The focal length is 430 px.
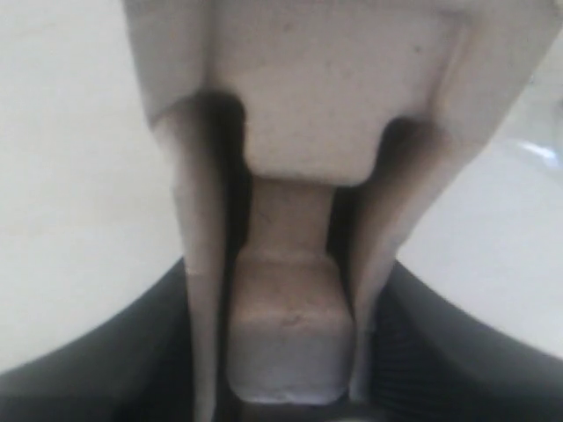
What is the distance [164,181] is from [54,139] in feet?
0.117

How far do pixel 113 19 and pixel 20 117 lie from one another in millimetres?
42

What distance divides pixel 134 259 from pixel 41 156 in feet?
0.145

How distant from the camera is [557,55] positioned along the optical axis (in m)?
0.144

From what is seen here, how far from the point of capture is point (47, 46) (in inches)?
5.11

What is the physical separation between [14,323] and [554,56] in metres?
0.204

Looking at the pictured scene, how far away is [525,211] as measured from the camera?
0.519ft

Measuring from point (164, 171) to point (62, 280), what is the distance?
0.052 m

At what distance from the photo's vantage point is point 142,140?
139 millimetres

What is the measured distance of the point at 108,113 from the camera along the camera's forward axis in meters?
0.136

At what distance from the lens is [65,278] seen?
0.489 feet

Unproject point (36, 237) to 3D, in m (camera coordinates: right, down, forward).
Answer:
(-0.081, 0.015, 0.145)

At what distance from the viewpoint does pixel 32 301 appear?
5.92 inches

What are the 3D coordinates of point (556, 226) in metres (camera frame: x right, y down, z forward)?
(0.102, 0.013, 0.161)

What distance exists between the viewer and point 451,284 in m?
0.162

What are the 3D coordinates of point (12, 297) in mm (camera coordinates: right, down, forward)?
(-91, 36, 150)

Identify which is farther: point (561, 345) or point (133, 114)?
point (561, 345)

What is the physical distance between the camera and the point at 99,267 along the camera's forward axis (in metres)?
0.149

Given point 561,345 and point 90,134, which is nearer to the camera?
point 90,134

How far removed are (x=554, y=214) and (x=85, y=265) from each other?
168mm

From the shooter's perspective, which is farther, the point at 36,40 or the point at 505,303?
the point at 505,303
